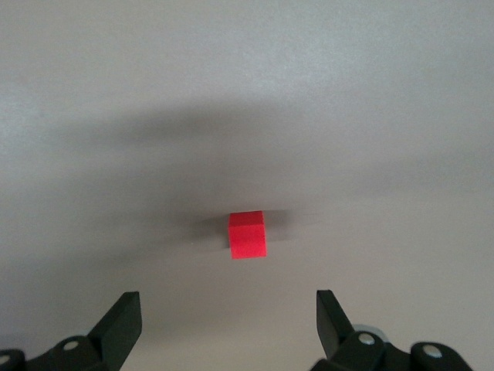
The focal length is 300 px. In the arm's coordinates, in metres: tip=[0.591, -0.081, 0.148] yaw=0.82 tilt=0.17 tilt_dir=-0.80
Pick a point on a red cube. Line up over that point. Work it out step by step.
Red cube: at (245, 226)
Where the gripper would land: (238, 201)
Offset right in the image ~ 0.008 m
Offset up in the image ~ -0.014 m
Image right, in the arm's axes = (cos(yaw), sin(yaw)) = (cos(0.82), sin(0.82)) = (0.682, 0.731)
Image up, in the arm's axes = (-sin(yaw), cos(yaw)) = (-0.731, 0.682)
Move = offset right * image right + offset up * image up = 0.008 * (0.682, 0.731) + (-0.014) * (-0.731, 0.682) = (0.016, -0.004) m
Target = tip + move = (0.591, -0.081) + (0.016, -0.004) = (0.607, -0.085) m
Length of the move = sqrt(0.016**2 + (-0.004)**2) = 0.016 m
Lined up before the move (within 0.02 m)? 0.016 < 0.02, so yes
